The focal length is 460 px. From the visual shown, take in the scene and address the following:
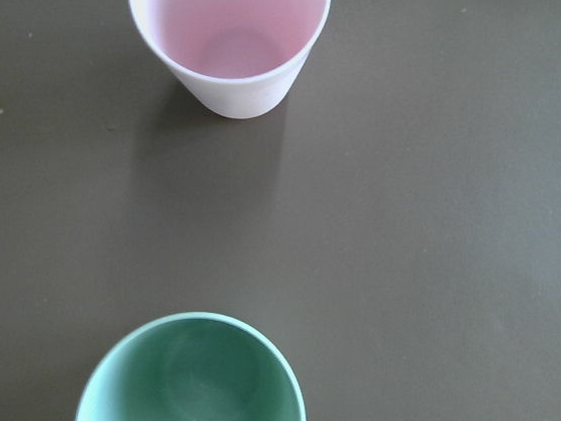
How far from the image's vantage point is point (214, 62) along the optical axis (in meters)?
0.253

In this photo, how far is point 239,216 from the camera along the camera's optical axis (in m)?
0.247

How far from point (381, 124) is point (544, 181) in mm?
97

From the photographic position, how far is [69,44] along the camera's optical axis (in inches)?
9.98

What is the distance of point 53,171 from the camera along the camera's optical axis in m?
0.246

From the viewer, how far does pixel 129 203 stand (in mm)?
246

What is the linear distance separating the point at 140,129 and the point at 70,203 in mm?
53

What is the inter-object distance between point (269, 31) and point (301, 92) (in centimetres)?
3.7

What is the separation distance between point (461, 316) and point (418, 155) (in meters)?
0.089

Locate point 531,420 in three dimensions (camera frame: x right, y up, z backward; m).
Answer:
(0.132, -0.110, -0.242)

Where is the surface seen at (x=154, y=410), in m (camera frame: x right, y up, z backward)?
(-0.060, -0.095, -0.223)

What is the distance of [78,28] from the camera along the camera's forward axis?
25.5 centimetres

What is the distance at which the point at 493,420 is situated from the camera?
0.241 meters

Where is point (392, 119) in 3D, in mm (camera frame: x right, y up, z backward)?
(62, 51, -256)

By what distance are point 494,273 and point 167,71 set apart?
0.686 feet

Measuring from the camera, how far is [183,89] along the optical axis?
253 millimetres

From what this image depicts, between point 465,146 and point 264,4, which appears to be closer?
point 264,4

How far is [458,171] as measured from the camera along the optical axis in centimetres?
25.4

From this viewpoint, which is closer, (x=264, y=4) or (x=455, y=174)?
(x=264, y=4)

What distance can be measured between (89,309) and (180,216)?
65mm
